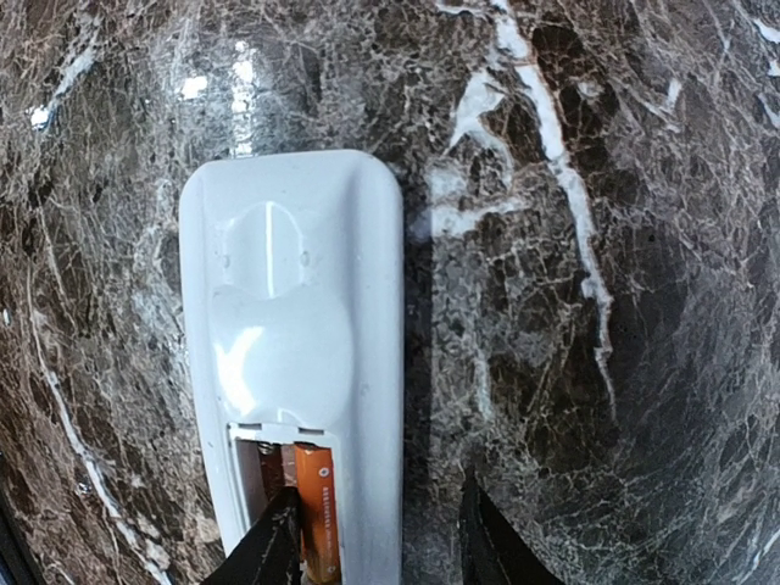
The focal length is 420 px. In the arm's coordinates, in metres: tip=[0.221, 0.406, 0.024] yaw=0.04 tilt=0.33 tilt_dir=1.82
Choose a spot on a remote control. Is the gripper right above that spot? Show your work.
Remote control: at (294, 330)
Going straight down, the gripper lands at: (380, 505)
Error right in the picture ≈ -0.015 m
Error up in the picture ≈ 0.047 m
Picture right, in the arm's axes = (cos(yaw), sin(yaw)) = (cos(0.04), sin(0.04)) = (0.999, 0.040)
Picture up, in the arm's axes = (-sin(yaw), cos(yaw)) = (-0.040, 0.999)
Move = error right · picture right + error up · picture up = -0.015 · (0.999, 0.040) + 0.047 · (-0.040, 0.999) = (-0.017, 0.046) m
Target = tip + move = (0.221, 0.406) + (-0.017, 0.046) = (0.204, 0.452) m
Distance to move = √((-0.017)² + 0.046²) = 0.049 m
Lined up (within 0.02 m)? 0.049 ≥ 0.02, so no
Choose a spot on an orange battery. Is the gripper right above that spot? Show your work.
Orange battery: at (315, 513)
Going straight down, the gripper lands at: (380, 505)
Error right in the picture ≈ -0.014 m
Error up in the picture ≈ 0.004 m
Picture right, in the arm's axes = (cos(yaw), sin(yaw)) = (cos(0.04), sin(0.04)) = (0.999, 0.040)
Picture up, in the arm's axes = (-sin(yaw), cos(yaw)) = (-0.040, 0.999)
Move = error right · picture right + error up · picture up = -0.014 · (0.999, 0.040) + 0.004 · (-0.040, 0.999) = (-0.014, 0.003) m
Target = tip + move = (0.221, 0.406) + (-0.014, 0.003) = (0.207, 0.409) m
Distance to move = √((-0.014)² + 0.003²) = 0.014 m
Lined up (within 0.02 m)? 0.014 < 0.02, so yes
